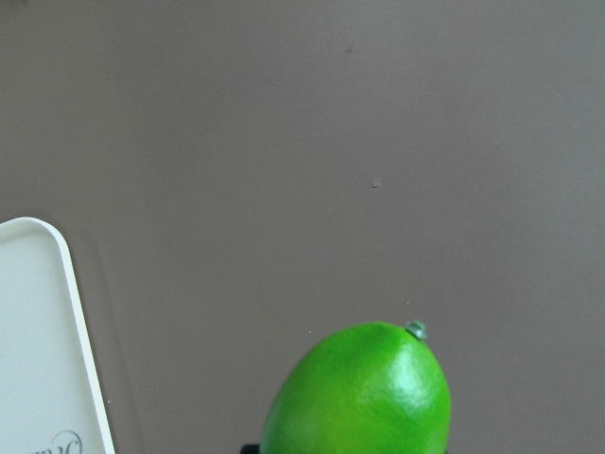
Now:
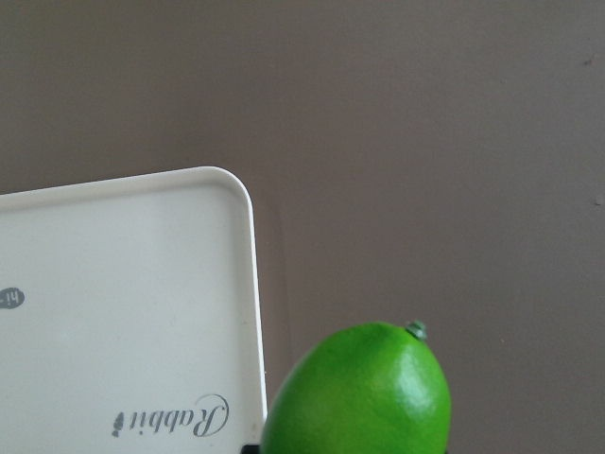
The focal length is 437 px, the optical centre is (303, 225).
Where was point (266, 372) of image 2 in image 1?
[108, 402]
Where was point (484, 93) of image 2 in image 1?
[260, 98]
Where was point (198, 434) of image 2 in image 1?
out of view
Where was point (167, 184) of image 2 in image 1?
out of view
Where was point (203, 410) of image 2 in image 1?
[59, 448]
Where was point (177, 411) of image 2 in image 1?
[37, 452]
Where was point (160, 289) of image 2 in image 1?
[3, 342]
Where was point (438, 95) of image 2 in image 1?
[219, 107]
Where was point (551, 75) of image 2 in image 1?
[318, 68]
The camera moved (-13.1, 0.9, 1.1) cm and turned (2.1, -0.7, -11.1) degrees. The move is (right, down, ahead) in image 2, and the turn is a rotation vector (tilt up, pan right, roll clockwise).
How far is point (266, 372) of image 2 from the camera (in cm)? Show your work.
Same point in image 1: (108, 402)
Lens distortion: small
Corrected for the turn = (108, 402) rotated by (-2.1, 0.7, 11.1) degrees = (80, 379)
Parallax in x = 80 - 266 = -186 px
Pixels from centre = 80 - 303 = -223 px
Depth = (focal length * move right - pixels from centre * move ahead) / parallax = (437 * (-13.1) - (-223) * 1.1) / (-186) = (-5724.7 - (-245.3)) / (-186) = -5479.4 / (-186) = 29.5 cm
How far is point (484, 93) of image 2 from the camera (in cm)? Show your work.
Same point in image 1: (260, 98)
Lens distortion: small
Corrected for the turn = (260, 98) rotated by (-2.1, 0.7, 11.1) degrees = (289, 110)
Parallax in x = 289 - 484 = -195 px
Pixels from centre = 289 - 303 = -14 px
Depth = (focal length * move right - pixels from centre * move ahead) / parallax = (437 * (-13.1) - (-14) * 1.1) / (-195) = (-5724.7 - (-15.4)) / (-195) = -5709.3 / (-195) = 29.3 cm
